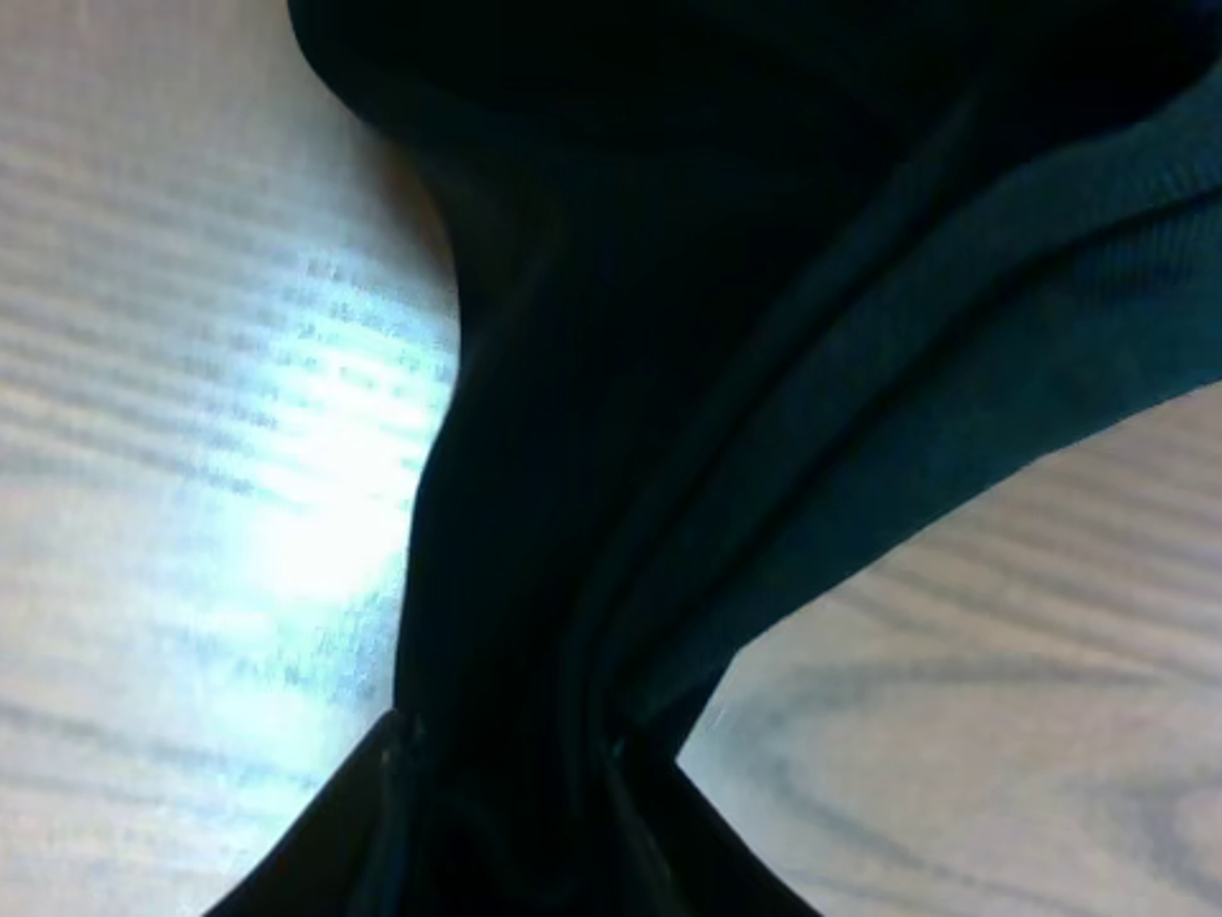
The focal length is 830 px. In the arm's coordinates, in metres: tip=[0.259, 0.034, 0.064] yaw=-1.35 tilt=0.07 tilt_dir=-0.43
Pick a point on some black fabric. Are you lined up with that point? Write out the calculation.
Black fabric: pixel (871, 238)
Going straight down, the gripper lands at: (488, 476)
Error right in the picture: about 0.068 m
Error up in the picture: about 0.048 m
Picture right, in the arm's axes = (cos(yaw), sin(yaw)) = (cos(-1.35), sin(-1.35)) = (0.219, -0.976)
Picture up, in the arm's axes = (-sin(yaw), cos(yaw)) = (0.976, 0.219)
Move = error right * picture right + error up * picture up = 0.068 * (0.219, -0.976) + 0.048 * (0.976, 0.219) = (0.062, -0.056) m
New position = tip + move = (0.259, 0.034) + (0.062, -0.056) = (0.321, -0.022) m
Length of the move = sqrt(0.062^2 + (-0.056)^2) = 0.084 m
Lined up (within 0.02 m)? 0.084 >= 0.02, so no
